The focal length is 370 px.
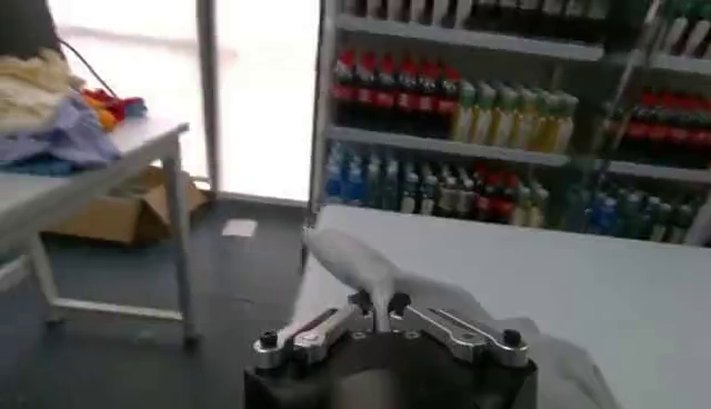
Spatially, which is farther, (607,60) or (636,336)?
(607,60)

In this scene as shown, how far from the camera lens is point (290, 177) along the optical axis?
6.870ft

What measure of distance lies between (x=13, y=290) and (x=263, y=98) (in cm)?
132.0

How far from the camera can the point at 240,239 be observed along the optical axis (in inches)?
73.95

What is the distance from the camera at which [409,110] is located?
1.282 metres

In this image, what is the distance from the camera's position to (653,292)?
0.484m

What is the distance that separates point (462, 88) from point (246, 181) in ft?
4.399

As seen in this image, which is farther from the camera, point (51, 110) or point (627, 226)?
point (627, 226)

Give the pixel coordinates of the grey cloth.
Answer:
(350,260)

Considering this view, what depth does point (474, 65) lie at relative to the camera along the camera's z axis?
4.999ft

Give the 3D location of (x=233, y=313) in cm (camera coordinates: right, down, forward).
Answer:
(-47.4, 40.4, 141.1)

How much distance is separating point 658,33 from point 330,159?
1097 millimetres

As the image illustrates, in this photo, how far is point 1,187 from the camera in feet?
1.780

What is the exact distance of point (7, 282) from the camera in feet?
4.574

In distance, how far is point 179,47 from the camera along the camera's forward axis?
183.3 centimetres

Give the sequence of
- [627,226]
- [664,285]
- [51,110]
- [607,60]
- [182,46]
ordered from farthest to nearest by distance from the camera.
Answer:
[182,46] → [627,226] → [607,60] → [51,110] → [664,285]

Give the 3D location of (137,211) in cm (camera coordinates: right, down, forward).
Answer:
(-99.6, 1.2, 165.3)

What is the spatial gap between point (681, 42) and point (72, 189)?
1.736 metres
